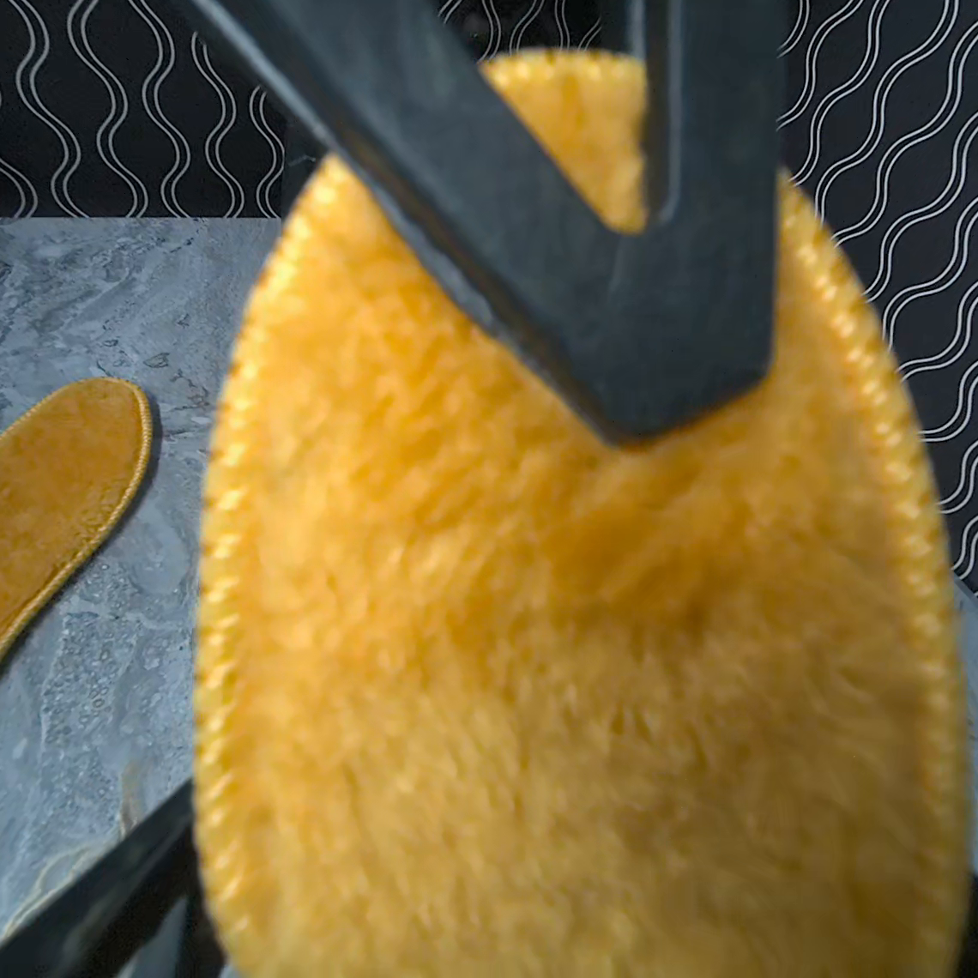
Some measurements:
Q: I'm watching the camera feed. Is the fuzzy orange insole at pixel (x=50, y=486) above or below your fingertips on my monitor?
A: above
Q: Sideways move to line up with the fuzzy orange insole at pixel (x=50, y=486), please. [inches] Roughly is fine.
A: left: 10 inches
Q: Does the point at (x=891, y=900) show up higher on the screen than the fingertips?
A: no
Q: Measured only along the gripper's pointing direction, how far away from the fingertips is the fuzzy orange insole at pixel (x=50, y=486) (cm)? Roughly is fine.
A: 20 centimeters
